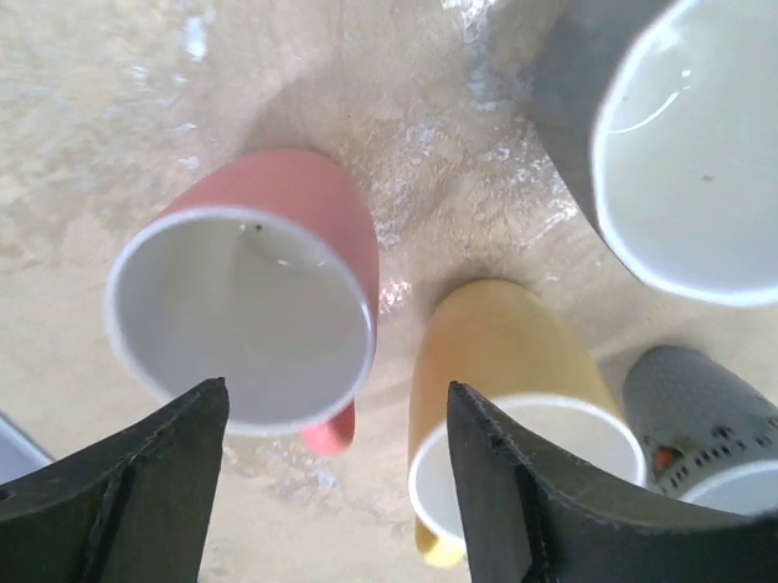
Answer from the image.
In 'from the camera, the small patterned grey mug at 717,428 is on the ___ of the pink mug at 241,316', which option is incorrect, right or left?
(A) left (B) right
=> A
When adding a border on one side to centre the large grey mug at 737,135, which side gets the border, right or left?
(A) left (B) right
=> B
